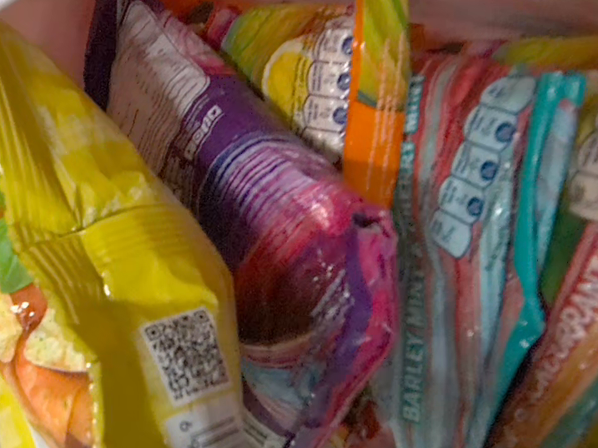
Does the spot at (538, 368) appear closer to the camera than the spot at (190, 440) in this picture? no
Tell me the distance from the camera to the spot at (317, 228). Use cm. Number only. 13.6
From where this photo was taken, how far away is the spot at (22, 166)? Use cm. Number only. 9.6
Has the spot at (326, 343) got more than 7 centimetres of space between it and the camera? yes
